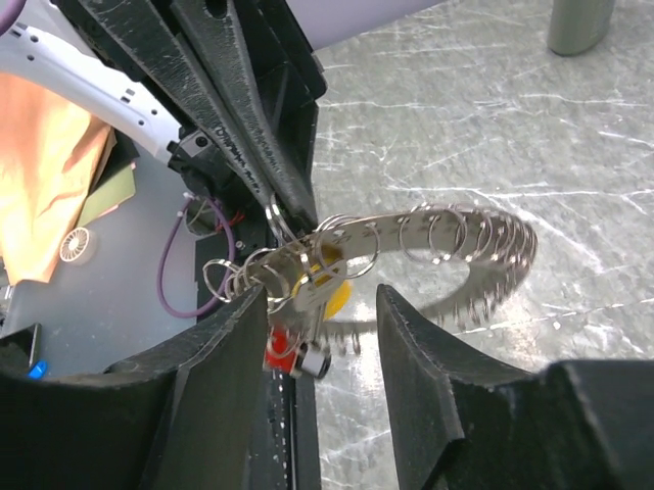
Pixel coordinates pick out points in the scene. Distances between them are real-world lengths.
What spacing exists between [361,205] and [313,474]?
310 mm

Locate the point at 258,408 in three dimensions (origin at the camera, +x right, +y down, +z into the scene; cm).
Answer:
(-8.6, 18.7, 45.1)

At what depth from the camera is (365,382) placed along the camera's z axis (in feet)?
1.39

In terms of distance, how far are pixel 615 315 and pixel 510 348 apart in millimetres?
99

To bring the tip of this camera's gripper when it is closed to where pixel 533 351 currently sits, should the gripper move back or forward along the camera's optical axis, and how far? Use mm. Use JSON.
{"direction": "forward", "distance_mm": 233}

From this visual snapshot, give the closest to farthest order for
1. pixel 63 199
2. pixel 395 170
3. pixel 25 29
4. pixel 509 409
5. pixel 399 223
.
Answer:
pixel 509 409 < pixel 399 223 < pixel 25 29 < pixel 395 170 < pixel 63 199

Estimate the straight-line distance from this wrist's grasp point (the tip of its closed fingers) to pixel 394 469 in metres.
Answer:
0.31

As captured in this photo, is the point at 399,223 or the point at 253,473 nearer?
the point at 399,223

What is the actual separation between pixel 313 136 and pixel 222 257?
0.41 m

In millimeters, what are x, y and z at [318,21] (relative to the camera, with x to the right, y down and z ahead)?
(-27, -365, 658)

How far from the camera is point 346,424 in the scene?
0.41 meters

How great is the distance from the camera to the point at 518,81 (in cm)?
51.3

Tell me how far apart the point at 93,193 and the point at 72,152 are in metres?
0.08

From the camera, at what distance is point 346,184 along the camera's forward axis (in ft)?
1.77

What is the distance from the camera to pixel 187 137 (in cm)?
44.0

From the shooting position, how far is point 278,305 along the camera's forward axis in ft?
0.52

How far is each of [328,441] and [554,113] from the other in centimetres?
45.4

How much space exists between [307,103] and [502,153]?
363mm

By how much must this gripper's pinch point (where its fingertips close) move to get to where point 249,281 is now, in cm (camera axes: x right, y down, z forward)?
(-2.7, -0.4, 0.4)

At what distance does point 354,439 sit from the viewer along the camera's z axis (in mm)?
405

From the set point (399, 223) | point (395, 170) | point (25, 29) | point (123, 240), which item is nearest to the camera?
point (399, 223)

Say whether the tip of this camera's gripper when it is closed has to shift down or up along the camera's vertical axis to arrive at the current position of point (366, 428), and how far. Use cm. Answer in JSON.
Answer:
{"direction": "down", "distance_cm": 16.9}

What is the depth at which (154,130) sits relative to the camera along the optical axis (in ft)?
1.42

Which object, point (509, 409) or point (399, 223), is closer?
point (509, 409)

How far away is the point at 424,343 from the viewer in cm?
8.9

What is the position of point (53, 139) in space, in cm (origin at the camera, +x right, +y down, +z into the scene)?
(-50.8, -18.8, 71.9)

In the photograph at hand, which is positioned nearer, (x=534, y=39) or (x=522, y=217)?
(x=522, y=217)
